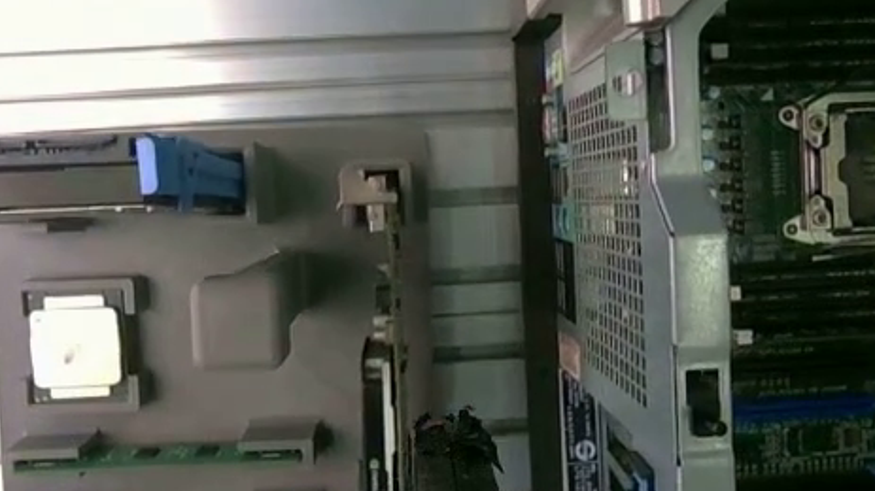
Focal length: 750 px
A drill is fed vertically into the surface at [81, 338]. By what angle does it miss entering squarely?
1°
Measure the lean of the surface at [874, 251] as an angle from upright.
86°
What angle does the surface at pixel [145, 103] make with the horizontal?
0°
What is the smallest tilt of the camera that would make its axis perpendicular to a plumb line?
86°
